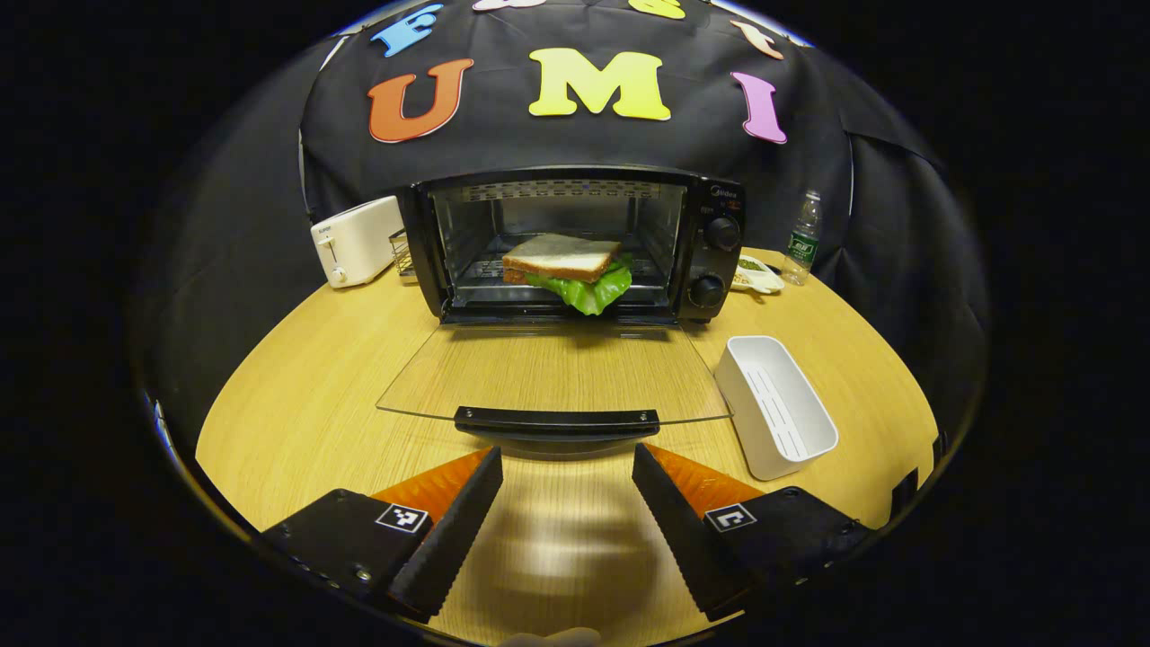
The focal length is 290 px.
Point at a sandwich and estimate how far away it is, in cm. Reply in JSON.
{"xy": [572, 266], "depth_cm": 26.0}
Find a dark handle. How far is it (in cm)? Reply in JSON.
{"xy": [508, 423], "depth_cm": 17.7}
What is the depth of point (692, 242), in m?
0.24
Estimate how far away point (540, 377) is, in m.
0.26
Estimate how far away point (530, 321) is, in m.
0.31
